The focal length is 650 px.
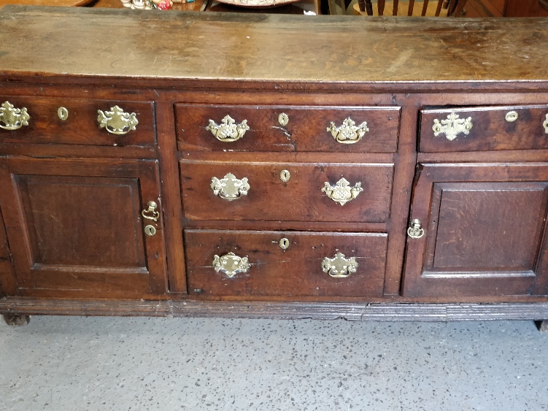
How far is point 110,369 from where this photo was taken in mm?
1828

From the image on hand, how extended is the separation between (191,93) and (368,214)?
57 cm

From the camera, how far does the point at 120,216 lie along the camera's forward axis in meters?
1.79

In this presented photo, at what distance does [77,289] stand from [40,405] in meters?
0.34

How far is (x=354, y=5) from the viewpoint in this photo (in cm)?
326

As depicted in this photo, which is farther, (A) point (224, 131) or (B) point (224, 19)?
(B) point (224, 19)

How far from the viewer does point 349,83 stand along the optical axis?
1.56 m

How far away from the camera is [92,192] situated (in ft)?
5.75

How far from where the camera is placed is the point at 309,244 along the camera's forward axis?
5.95ft

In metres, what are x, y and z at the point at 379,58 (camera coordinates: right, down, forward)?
(0.27, -0.38, 1.69)

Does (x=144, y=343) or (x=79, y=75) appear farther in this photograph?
(x=144, y=343)

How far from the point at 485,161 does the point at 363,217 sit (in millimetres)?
350

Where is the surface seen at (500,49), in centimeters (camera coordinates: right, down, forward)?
(61, -42, 176)

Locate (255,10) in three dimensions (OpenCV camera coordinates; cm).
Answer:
(-7, -74, 247)

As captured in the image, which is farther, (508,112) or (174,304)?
(174,304)

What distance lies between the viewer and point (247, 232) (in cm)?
180

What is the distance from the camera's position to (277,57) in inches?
66.6

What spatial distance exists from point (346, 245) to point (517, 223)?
47 cm

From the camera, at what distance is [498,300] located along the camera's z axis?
1.90 metres

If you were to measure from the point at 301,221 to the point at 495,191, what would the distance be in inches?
20.5

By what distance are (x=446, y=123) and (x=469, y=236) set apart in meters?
0.36
